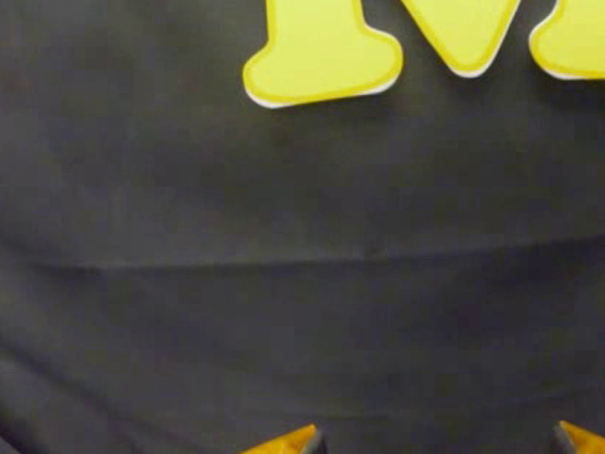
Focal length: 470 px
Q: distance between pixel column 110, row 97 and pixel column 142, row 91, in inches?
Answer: 1.4 in
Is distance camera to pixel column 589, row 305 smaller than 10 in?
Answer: nope
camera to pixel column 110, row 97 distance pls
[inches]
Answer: 14.5 in
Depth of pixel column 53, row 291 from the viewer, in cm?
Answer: 54.5 cm
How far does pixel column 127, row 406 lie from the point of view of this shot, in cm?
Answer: 69.6 cm
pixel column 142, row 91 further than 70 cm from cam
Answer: nope
